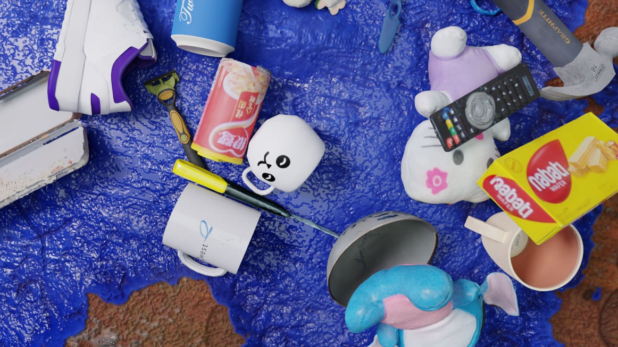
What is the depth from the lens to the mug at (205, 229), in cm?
61.7
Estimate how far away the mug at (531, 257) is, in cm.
58.8
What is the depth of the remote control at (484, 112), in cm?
54.4
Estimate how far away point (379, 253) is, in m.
0.575
